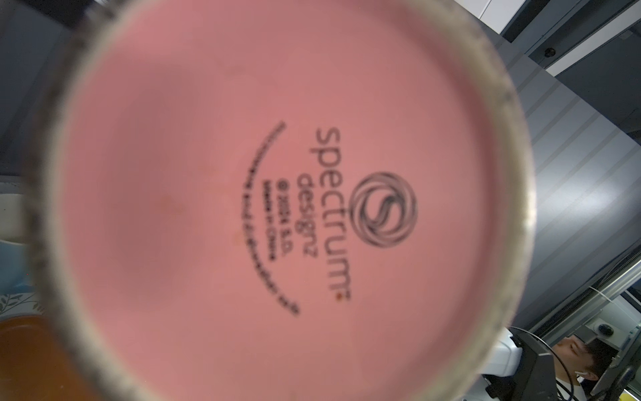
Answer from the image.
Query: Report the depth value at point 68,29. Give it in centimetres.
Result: I'd estimate 35 cm.
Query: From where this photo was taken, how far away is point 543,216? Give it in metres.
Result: Approximately 0.58 m.
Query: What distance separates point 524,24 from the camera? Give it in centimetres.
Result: 205 cm or so.
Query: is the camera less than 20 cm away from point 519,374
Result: No
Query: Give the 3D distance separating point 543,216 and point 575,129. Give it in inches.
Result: approx 8 in
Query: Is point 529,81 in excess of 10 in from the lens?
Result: Yes
